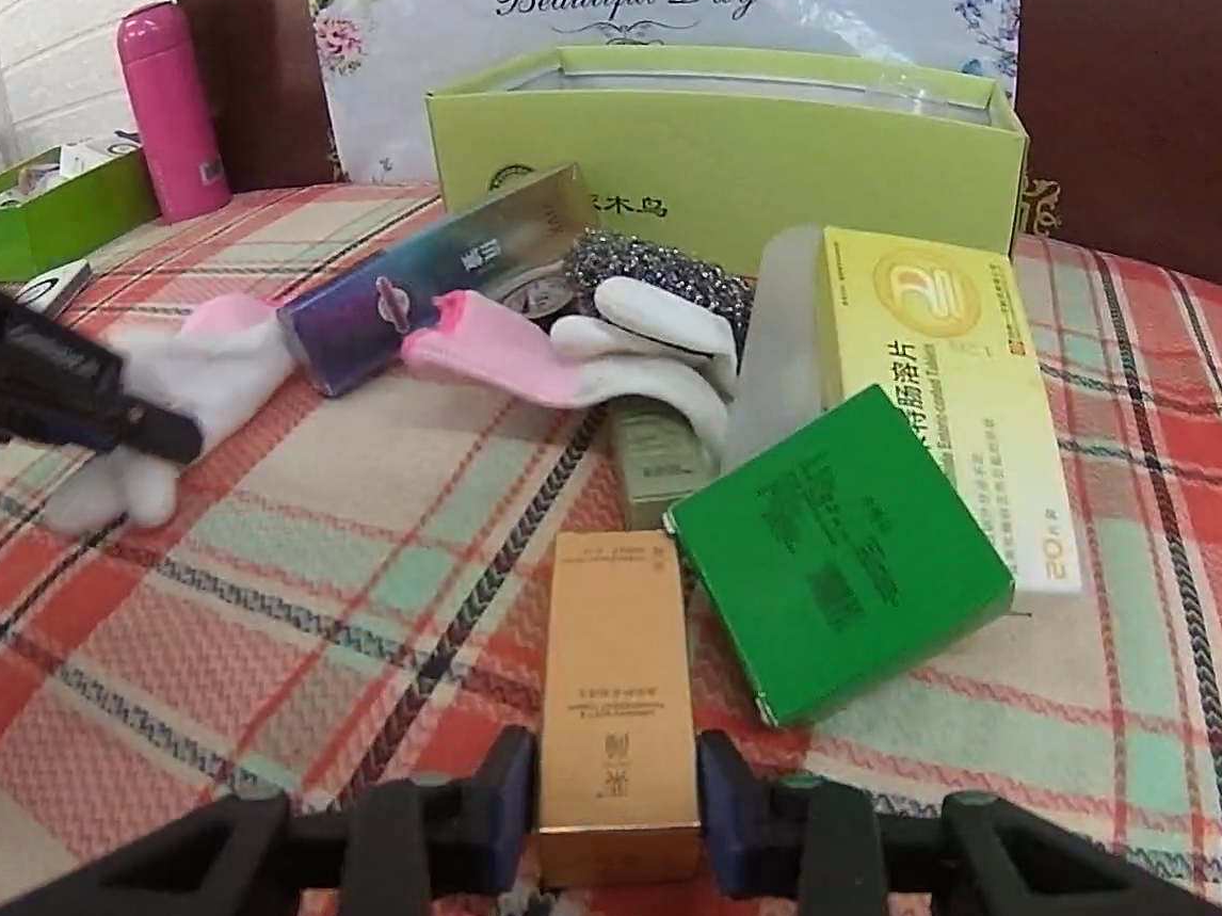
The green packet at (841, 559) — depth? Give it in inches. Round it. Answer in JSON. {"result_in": 7}
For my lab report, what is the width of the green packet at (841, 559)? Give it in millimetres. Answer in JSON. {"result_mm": 61}
